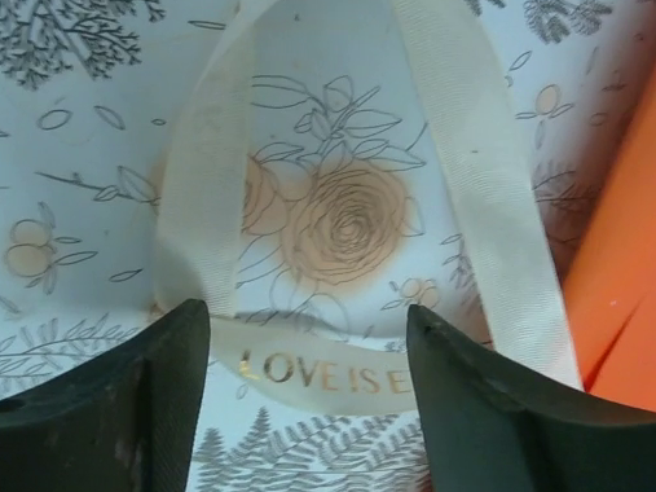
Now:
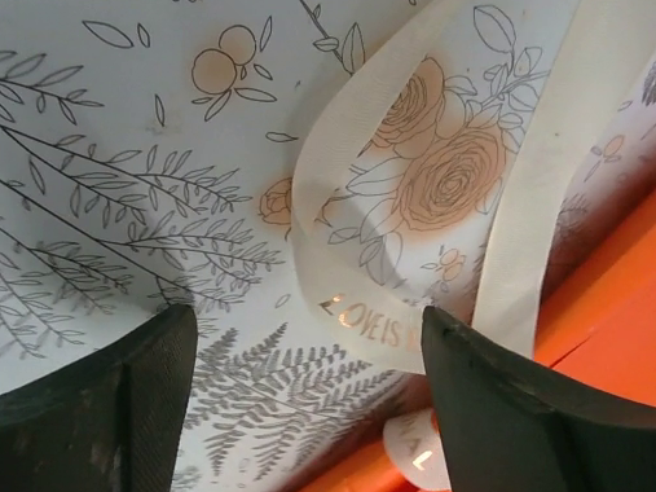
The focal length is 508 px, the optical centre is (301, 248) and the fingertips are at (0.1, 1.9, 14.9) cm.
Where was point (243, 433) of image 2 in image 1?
out of view
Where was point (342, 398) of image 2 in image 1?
[394, 449]
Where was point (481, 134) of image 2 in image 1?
[343, 174]
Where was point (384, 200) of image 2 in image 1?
[279, 274]
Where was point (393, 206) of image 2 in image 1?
[295, 275]
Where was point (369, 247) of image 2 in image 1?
[299, 317]
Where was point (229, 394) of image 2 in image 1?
[255, 480]
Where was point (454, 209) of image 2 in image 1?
[374, 247]
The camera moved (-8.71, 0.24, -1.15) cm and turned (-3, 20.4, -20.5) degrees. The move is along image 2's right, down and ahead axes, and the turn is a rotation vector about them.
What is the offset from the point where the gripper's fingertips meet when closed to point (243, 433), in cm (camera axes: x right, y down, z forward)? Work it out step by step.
Match in image 1: out of view, so can't triangulate
Depth by eye: about 21.3 cm
Right of the camera = (x - centre x) * depth / focal length = (243 - 301) * 21.3 / 508 = -2.4 cm
Down from the camera = (y - centre y) * depth / focal length = (433 - 248) * 21.3 / 508 = 7.8 cm
Offset = (right, down, depth) - fingertips = (-2.4, 7.8, 21.3) - (0.1, 1.9, 14.9) = (-2.5, 5.9, 6.4) cm
Is that point where the fingertips would close? no
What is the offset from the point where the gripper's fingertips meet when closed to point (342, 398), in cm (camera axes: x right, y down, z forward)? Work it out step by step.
Match in image 1: (394, 449)
Lens distortion: small
With the camera's turn undone = (394, 449) rotated by (3, -20.4, 20.5) degrees = (143, 411)
Parallax in x = 143 - 342 = -199 px
Pixels from centre = 143 - 301 = -158 px
Depth = (focal length * move right - pixels from centre * move ahead) / parallax = (508 * (-8.71) - (-158) * (-1.15)) / (-199) = (-4424.68 - 181.7) / (-199) = -4606.38 / (-199) = 23.1 cm
Right of the camera = (x - centre x) * depth / focal length = (342 - 301) * 23.1 / 508 = 1.9 cm
Down from the camera = (y - centre y) * depth / focal length = (398 - 248) * 23.1 / 508 = 6.8 cm
Offset = (right, down, depth) - fingertips = (1.9, 6.8, 23.1) - (0.1, 1.9, 14.9) = (1.8, 4.9, 8.2) cm
Is that point where the fingertips would close? no
